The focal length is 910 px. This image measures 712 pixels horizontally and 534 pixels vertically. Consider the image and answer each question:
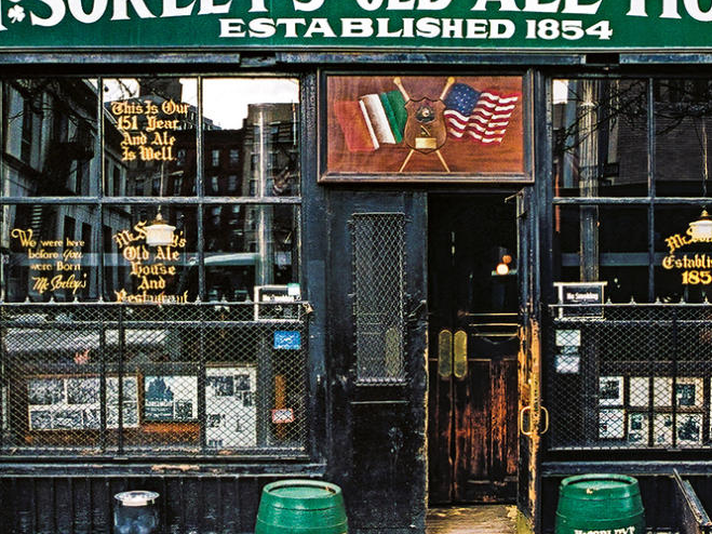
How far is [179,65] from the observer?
688cm

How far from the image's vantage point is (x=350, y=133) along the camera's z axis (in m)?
6.77

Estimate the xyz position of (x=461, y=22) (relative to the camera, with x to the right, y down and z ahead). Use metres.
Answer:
(0.78, -1.80, 6.72)

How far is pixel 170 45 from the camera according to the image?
679cm

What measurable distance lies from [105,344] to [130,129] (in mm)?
1616

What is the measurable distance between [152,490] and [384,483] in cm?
170

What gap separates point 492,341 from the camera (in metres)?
7.93

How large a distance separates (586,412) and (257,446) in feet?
8.09

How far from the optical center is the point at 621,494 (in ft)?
19.6

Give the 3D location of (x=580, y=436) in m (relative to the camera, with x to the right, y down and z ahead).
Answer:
(1.68, 1.26, 6.77)

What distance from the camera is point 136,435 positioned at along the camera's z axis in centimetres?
686

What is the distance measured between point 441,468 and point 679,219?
293cm

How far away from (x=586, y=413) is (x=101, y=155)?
4.11 m

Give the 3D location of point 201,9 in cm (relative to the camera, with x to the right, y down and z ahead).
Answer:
(-113, -189, 679)

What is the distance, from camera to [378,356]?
681 centimetres

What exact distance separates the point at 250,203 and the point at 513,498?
3.44 meters

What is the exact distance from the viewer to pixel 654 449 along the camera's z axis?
672 centimetres

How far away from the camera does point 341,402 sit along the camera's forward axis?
679 cm
